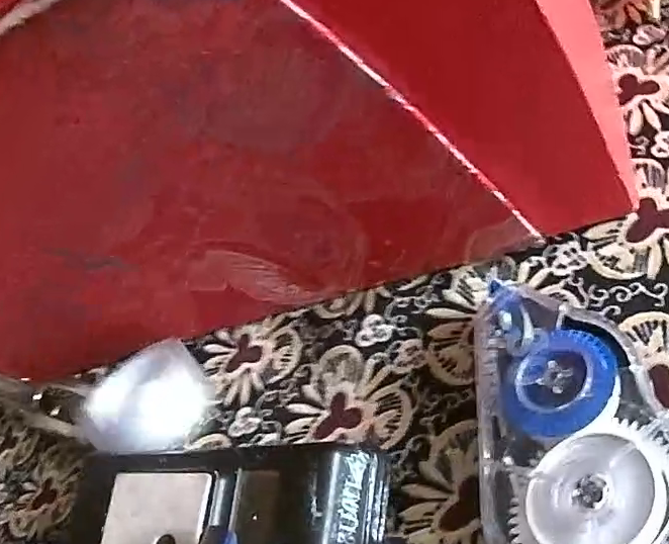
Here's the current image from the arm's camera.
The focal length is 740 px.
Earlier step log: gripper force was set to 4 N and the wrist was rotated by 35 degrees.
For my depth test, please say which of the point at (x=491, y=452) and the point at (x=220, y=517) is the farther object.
The point at (x=491, y=452).
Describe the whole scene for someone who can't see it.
A large, glossy red object with a sharp crease fills the upper part of the view, resting on a dark cloth with a cream and maroon floral pattern. Below it are a shiny black object with a pale square panel and a bright whitish object, while a clear plastic dispenser with blue and white gears sits at the lower right.
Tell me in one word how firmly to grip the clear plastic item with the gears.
Gently
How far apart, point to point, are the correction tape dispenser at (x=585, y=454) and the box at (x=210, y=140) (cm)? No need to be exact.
11cm.
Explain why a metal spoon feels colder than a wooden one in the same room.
Metal conducts heat away from your hand faster than wood does, so it feels colder.
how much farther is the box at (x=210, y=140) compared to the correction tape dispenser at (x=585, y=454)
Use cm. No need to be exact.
3cm.
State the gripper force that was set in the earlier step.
4 N
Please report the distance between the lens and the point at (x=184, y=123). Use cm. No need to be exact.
17cm.
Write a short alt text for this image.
A red folded object, a black item and a clear geared dispenser lie on a floral cloth.
